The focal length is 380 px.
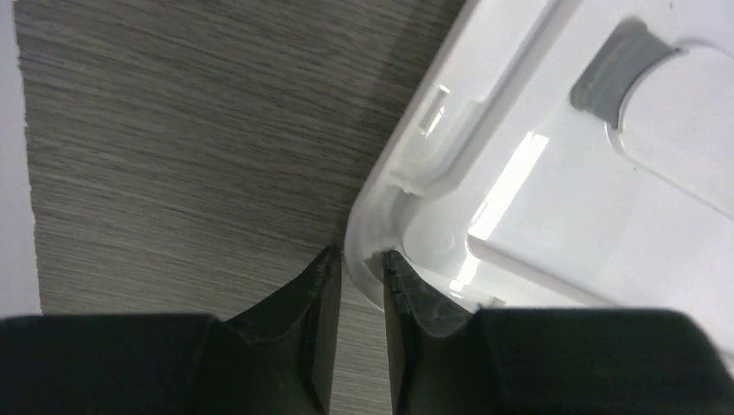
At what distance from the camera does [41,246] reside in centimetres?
14.4

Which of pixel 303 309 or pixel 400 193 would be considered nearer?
pixel 303 309

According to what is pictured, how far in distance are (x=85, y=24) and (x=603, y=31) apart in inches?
5.99

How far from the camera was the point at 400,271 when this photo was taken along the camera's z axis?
0.12 metres

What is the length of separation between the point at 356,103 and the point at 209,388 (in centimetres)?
10.2

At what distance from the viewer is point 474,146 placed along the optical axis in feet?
0.41

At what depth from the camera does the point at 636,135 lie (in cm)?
12.4

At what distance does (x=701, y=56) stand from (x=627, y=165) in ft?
0.12

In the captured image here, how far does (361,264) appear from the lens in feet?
0.48

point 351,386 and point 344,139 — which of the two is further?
point 351,386

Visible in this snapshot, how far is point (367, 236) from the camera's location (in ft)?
0.46

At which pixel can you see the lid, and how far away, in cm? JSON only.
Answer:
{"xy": [563, 173], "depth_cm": 13.1}

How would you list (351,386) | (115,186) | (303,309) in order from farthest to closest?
(351,386)
(115,186)
(303,309)

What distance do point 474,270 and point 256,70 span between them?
0.350 feet

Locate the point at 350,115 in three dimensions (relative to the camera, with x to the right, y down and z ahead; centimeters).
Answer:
(-0.5, -3.1, 12.3)

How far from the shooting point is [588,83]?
11.7cm

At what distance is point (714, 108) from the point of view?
0.12 meters

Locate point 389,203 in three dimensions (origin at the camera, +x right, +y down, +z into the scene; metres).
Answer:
(0.008, -0.002, 0.135)
